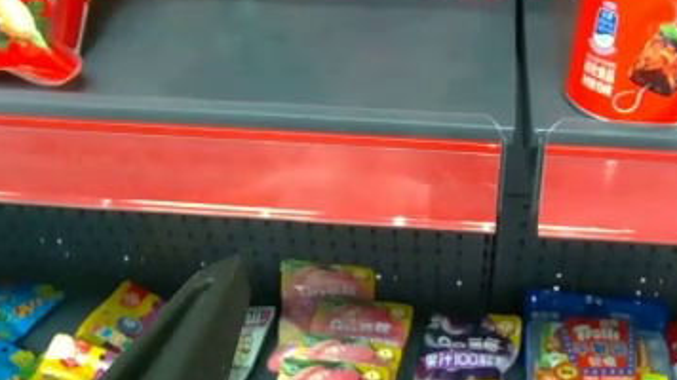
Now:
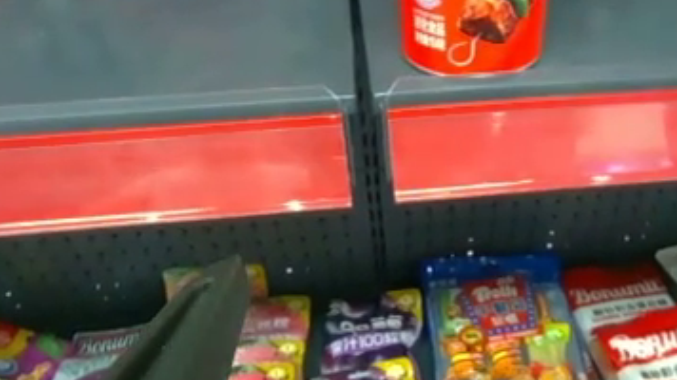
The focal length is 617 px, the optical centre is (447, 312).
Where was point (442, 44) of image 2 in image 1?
[608, 90]
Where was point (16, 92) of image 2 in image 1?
[213, 87]
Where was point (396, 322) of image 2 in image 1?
[493, 345]
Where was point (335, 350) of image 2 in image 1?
[430, 363]
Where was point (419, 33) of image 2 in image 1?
[587, 76]
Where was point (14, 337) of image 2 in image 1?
[142, 300]
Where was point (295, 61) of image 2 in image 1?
[462, 89]
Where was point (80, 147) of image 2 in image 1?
[262, 144]
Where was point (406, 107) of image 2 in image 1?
[563, 145]
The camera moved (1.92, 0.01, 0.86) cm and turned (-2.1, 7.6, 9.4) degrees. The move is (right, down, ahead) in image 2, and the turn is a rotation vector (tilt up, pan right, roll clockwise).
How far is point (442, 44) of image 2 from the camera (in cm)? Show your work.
In image 1: (608, 90)
Lens distortion: small
Without the rotation = (608, 90) rotated by (2.1, -7.6, -9.4) degrees = (485, 53)
Shift in x = 485 - 442 = 43 px
Pixels from centre = 485 - 447 = 38 px
Depth = (focal length * move right - pixels from centre * move ahead) / shift = (617 * 1.92 - 38 * 0.86) / 43 = (1184.64 - 32.68) / 43 = 1151.96 / 43 = 26.8 cm
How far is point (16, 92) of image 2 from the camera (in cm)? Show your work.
In image 1: (213, 87)
Lens distortion: too large to triangulate
Depth: about 25.9 cm
